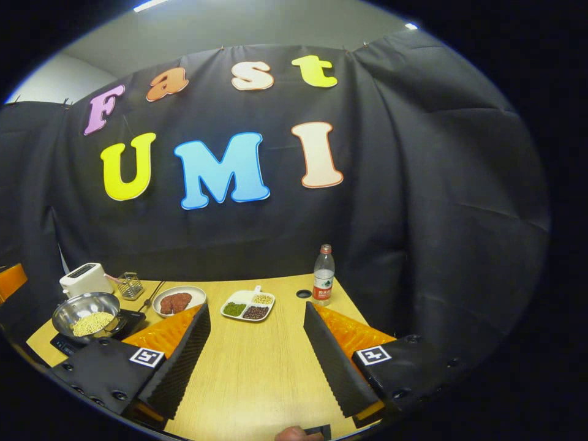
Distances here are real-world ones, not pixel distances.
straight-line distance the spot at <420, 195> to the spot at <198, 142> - 901 mm
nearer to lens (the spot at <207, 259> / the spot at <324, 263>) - The spot at <324, 263>
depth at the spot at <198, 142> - 643 mm
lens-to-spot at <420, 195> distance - 664 mm
